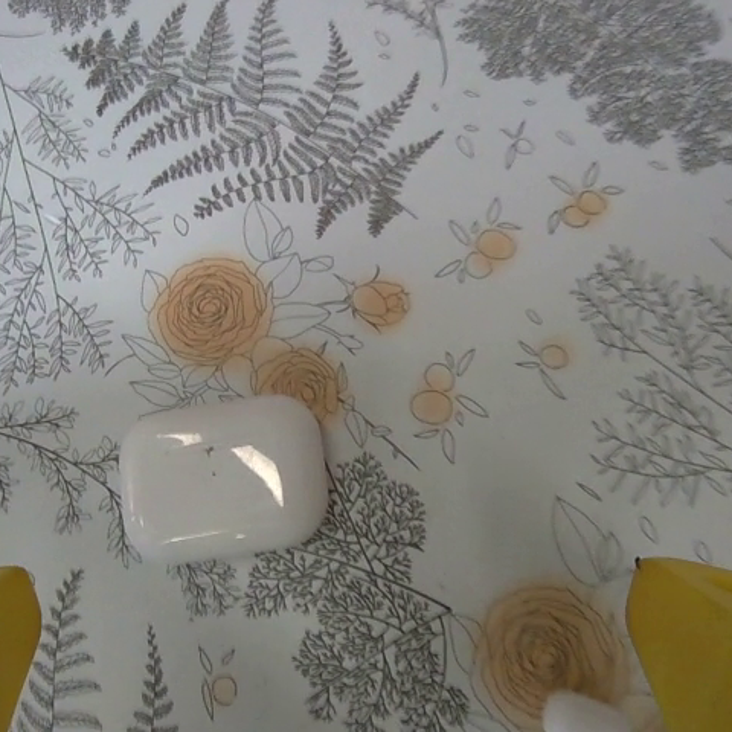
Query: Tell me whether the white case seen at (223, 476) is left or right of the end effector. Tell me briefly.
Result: For the white case seen at (223, 476), it's left.
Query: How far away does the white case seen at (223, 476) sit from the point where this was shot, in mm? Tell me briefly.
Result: The camera is 169mm from the white case seen at (223, 476).
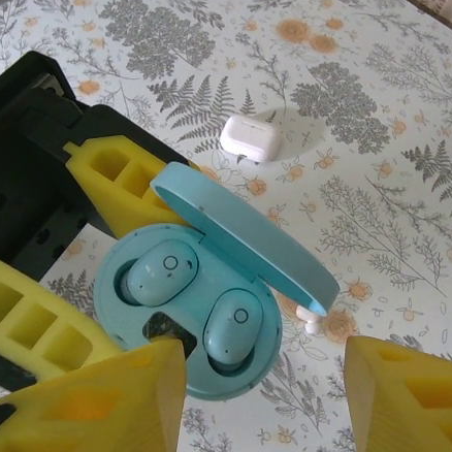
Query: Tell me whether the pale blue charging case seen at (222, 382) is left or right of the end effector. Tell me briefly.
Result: For the pale blue charging case seen at (222, 382), it's left.
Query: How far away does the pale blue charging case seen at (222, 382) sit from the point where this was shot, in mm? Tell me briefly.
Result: The camera is 114mm from the pale blue charging case seen at (222, 382).
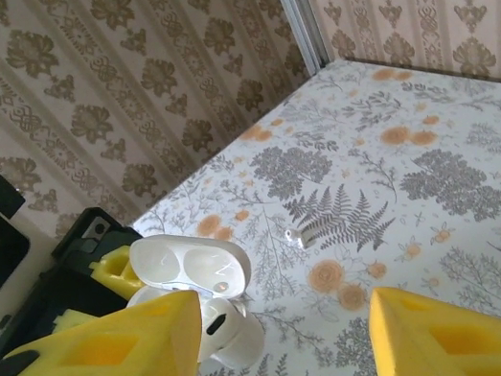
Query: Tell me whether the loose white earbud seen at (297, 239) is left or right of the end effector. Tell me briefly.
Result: For the loose white earbud seen at (297, 239), it's right.
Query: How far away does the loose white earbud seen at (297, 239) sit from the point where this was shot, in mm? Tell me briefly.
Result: The camera is 472mm from the loose white earbud seen at (297, 239).
